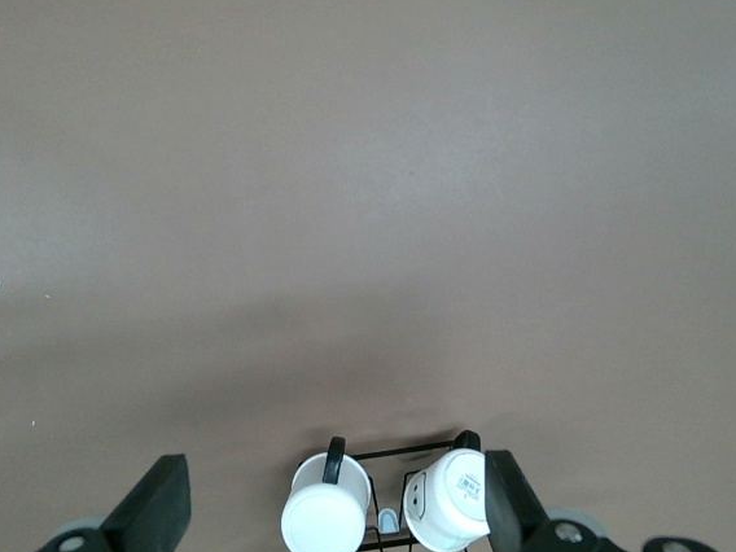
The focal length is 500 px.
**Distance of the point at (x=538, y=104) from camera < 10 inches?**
Nope

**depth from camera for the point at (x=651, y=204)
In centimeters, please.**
~61.2 centimeters

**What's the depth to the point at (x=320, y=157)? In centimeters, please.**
~61.2 centimeters

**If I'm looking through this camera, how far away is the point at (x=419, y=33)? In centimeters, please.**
~59.3 centimeters

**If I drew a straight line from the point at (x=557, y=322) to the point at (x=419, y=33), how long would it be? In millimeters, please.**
~392 millimeters

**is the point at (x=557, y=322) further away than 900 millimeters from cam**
Nope

